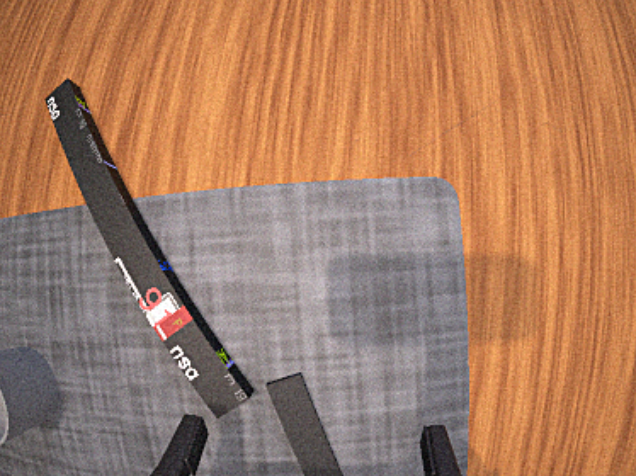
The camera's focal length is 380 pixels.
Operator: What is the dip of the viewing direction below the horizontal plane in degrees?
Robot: 84
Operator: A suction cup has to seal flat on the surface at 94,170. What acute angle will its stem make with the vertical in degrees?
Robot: 0
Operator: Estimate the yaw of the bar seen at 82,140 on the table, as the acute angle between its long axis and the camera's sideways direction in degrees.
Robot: 55
